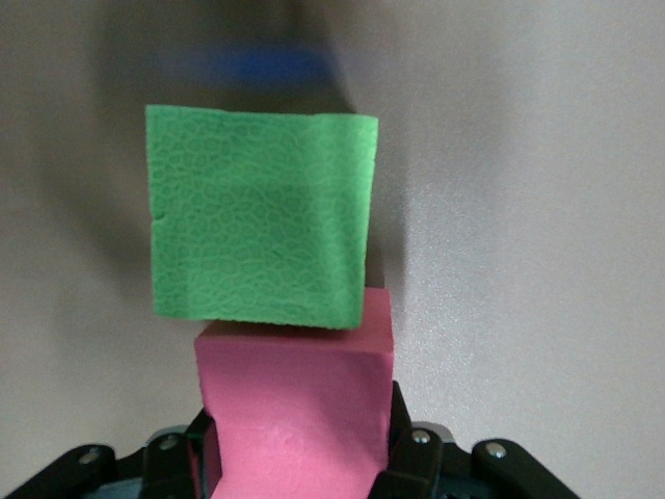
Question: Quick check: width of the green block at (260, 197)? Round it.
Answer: Somewhere near 6 centimeters.

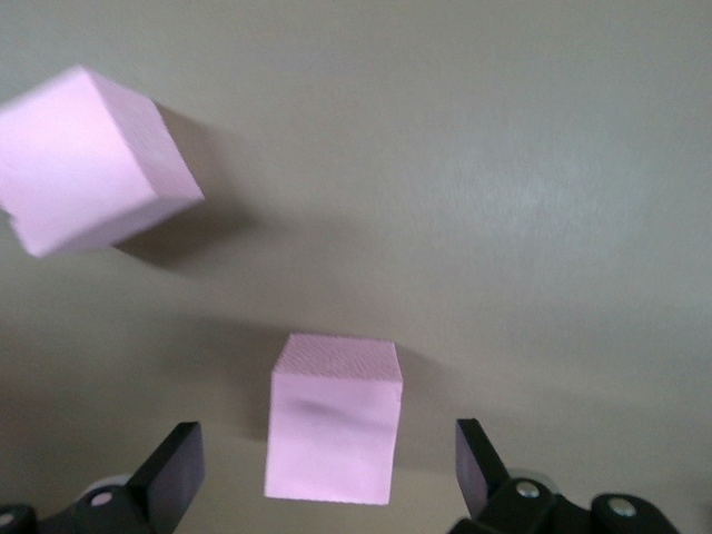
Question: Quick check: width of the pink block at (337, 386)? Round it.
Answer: Somewhere near 6 centimeters.

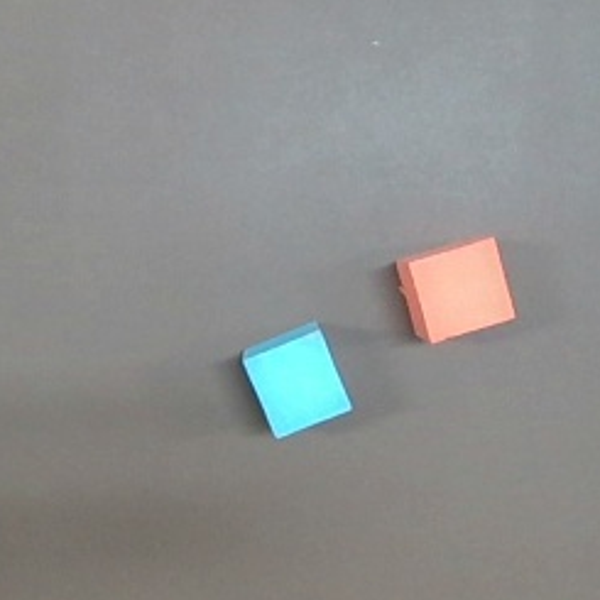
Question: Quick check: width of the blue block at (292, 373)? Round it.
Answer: Somewhere near 6 centimeters.

